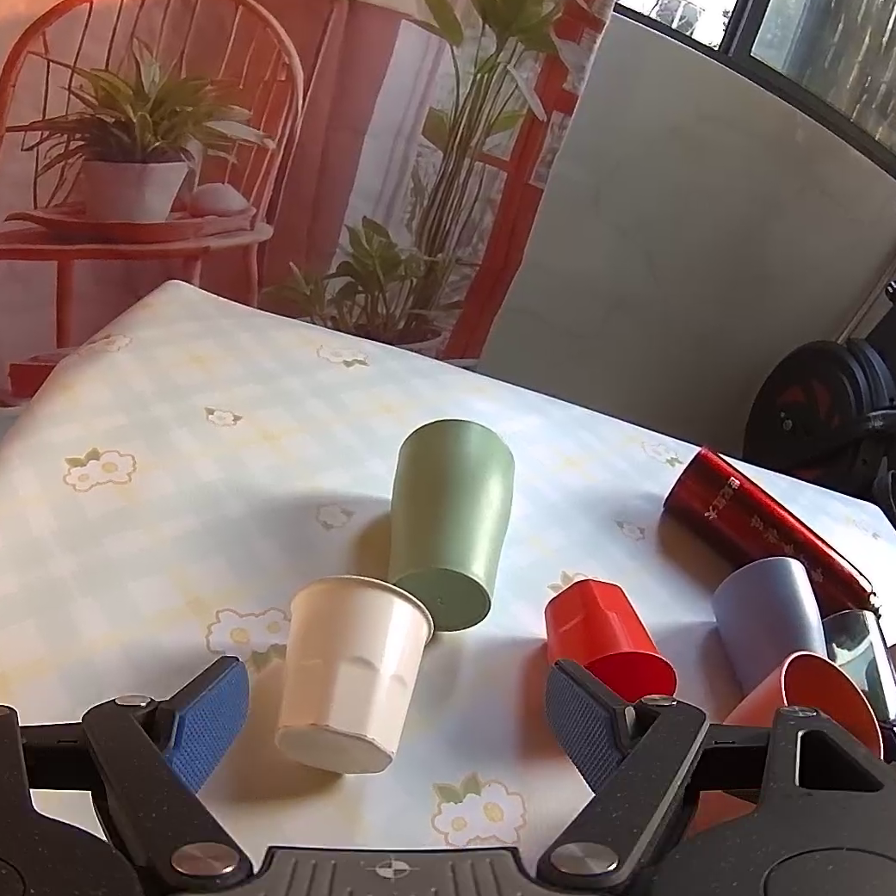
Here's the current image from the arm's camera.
Q1. What's the grasp width for the beige cup located at [361, 633]? Tell me briefly.
A1. Looks like 51 millimetres.

Q2. Quick one: is the green cup located at [456, 473] under 100 millimetres wide?
A2. Yep

Q3. Can you see whether the beige cup located at [361, 633] or the exercise bike is farther from the camera? Tell me briefly.
A3. My answer is the exercise bike.

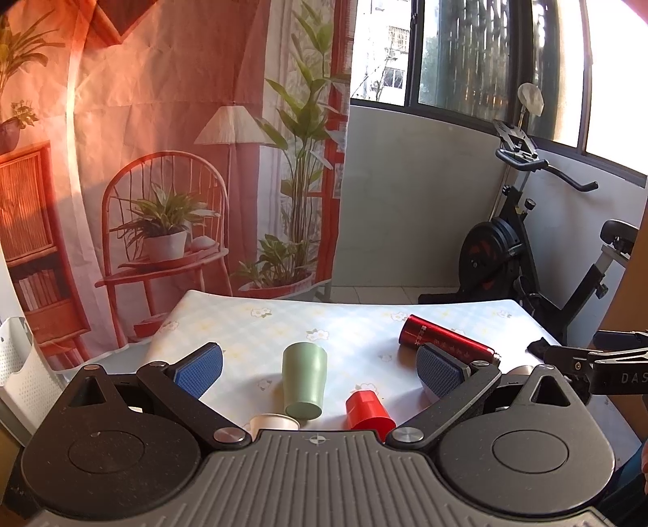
Q4. Can you see whether the exercise bike or the white cup located at [275, 421] is farther from the camera? Tell me briefly.
A4. My answer is the exercise bike.

